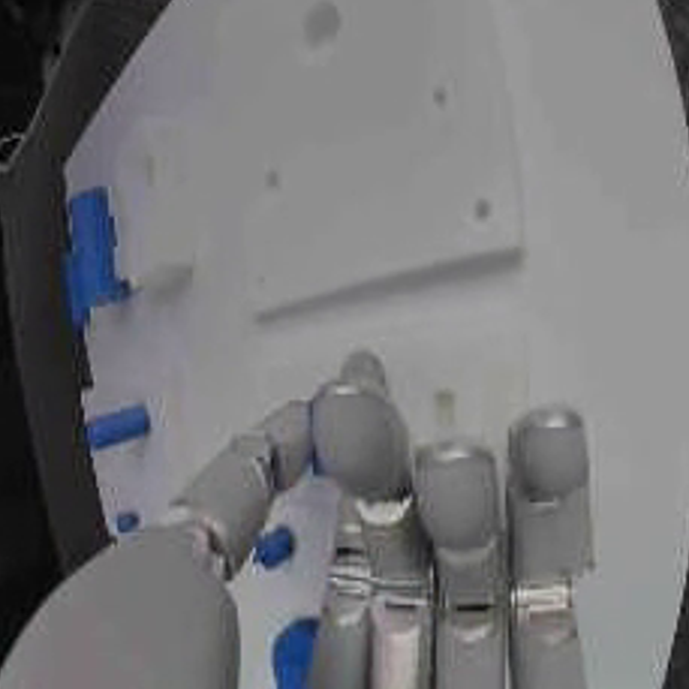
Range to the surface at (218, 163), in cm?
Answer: The distance from the camera to the surface at (218, 163) is 18.9 centimeters.
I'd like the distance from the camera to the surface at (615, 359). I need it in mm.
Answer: The camera sees the surface at (615, 359) at a depth of 106 millimeters.
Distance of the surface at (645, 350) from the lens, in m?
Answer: In camera coordinates, the surface at (645, 350) has a depth of 0.101 meters.
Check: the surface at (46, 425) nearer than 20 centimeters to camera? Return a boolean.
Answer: false
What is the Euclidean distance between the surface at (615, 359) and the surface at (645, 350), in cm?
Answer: The surface at (615, 359) and the surface at (645, 350) are 0.9 centimeters apart.
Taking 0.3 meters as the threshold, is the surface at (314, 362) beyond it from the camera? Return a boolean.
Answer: false
